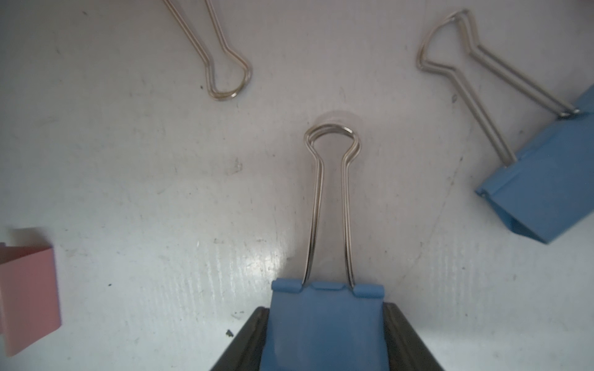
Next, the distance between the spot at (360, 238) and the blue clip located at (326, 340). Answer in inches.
1.6 inches
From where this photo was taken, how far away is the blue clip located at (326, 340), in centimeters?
7.7 centimeters
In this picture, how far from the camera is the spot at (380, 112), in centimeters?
8.3 centimeters
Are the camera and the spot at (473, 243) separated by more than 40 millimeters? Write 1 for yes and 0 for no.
1
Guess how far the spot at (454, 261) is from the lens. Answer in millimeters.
91 millimeters
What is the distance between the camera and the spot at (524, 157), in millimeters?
78 millimeters
